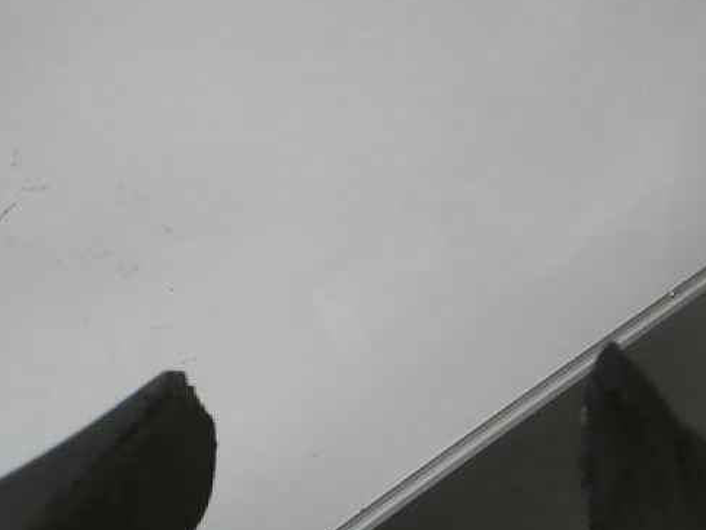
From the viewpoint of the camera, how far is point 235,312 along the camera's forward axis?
14.09 inches

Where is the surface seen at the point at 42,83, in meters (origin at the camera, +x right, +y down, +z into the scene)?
(-0.121, -0.071, 0.290)

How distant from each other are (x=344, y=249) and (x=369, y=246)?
0.01 meters

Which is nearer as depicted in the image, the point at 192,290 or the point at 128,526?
the point at 128,526

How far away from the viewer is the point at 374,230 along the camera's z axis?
365 mm

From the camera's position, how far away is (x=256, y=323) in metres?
0.36

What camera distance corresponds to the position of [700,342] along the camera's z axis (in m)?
1.09

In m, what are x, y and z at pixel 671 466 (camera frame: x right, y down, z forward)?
(0.039, 0.025, 0.086)

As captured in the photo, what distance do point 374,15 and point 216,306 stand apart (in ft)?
0.51

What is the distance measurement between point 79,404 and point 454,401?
20.9 centimetres

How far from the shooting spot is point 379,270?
0.38 m

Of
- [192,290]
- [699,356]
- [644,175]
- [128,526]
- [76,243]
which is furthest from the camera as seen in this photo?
[699,356]

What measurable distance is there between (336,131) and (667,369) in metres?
0.93

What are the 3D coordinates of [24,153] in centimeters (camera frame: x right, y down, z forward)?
(-13.2, -4.5, 29.7)

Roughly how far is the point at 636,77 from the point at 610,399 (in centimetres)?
32.6

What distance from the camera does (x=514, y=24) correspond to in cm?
34.5

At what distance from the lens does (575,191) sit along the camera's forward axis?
39.7 centimetres

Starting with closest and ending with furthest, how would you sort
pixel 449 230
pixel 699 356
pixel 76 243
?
pixel 76 243
pixel 449 230
pixel 699 356

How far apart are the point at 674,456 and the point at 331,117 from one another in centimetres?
26.9

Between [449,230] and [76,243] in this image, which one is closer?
[76,243]

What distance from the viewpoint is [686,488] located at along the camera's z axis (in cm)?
8.3

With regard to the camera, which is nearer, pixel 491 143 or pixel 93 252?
pixel 93 252

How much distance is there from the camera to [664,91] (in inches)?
15.38
